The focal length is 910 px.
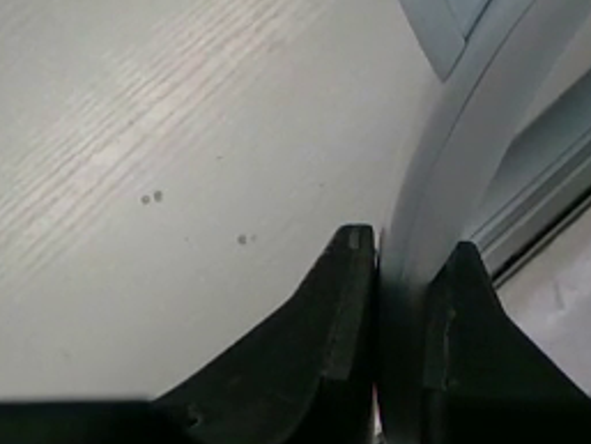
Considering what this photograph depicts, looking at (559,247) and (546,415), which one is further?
(559,247)

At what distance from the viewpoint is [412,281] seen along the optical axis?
11.8 centimetres

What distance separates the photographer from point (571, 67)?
36.0 cm

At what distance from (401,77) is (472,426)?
1.120 ft

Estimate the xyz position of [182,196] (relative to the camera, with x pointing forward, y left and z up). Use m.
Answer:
(0.385, 0.045, 0.011)

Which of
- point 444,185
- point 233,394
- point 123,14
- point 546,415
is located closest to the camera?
point 546,415

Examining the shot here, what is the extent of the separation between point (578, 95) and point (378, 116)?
84 mm

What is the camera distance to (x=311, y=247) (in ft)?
1.267

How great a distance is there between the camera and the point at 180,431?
1.68 inches

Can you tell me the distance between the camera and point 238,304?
394mm

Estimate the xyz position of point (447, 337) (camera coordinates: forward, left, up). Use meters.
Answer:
(0.096, -0.016, -0.012)

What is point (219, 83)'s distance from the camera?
0.373 meters

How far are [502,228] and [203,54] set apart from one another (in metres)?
0.144

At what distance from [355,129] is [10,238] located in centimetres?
14.8

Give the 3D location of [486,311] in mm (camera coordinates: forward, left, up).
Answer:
(103, -22, -10)

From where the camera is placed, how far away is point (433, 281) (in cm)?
11.5

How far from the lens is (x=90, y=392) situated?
40.7cm

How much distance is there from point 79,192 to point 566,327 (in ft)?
0.692

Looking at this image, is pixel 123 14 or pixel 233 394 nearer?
pixel 233 394

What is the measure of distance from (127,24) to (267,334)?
29.3cm

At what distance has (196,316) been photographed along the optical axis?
1.301 feet

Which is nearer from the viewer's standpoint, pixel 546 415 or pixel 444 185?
pixel 546 415

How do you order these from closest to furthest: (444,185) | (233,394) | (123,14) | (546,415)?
(546,415)
(233,394)
(444,185)
(123,14)
